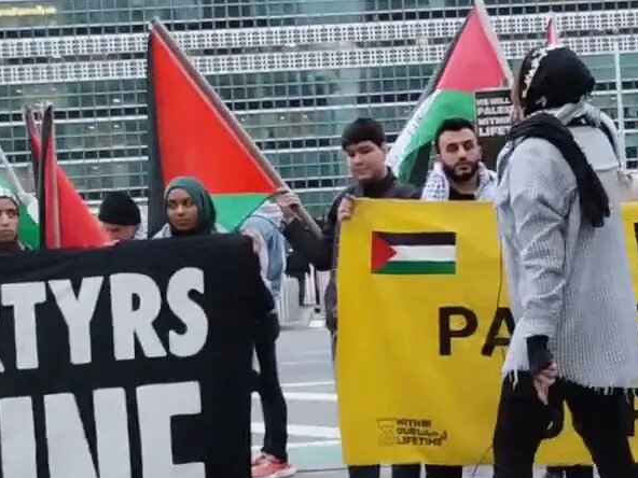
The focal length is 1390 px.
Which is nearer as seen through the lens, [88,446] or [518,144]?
[518,144]

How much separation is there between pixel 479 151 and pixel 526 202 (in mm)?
2017

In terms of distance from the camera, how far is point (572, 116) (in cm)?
474

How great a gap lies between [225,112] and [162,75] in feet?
1.20

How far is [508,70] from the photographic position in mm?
9731

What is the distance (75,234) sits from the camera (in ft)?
22.1

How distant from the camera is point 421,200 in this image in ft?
21.0

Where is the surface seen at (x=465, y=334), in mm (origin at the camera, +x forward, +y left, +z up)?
(6236, -657, -430)

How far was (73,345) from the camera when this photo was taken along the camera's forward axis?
572 cm

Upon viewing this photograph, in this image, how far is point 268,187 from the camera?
626 cm

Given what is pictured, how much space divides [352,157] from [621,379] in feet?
7.93

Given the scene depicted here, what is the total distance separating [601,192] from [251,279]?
1899 millimetres

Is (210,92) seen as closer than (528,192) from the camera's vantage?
No

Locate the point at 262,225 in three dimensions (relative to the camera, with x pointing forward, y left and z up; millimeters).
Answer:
(8966, 357, 85)

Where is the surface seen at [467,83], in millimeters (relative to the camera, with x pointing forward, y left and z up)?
(9555, -1019, 1074)

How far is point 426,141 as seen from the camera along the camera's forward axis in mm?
8681

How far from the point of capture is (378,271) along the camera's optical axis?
6.27 m

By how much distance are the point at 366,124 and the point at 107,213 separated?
2051mm

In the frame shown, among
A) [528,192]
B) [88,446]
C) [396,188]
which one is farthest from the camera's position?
[396,188]

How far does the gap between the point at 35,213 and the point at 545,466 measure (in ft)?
10.7

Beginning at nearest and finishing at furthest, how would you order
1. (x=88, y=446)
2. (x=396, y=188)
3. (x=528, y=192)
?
(x=528, y=192) < (x=88, y=446) < (x=396, y=188)

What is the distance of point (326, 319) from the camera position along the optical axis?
7369 mm

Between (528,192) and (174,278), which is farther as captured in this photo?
(174,278)
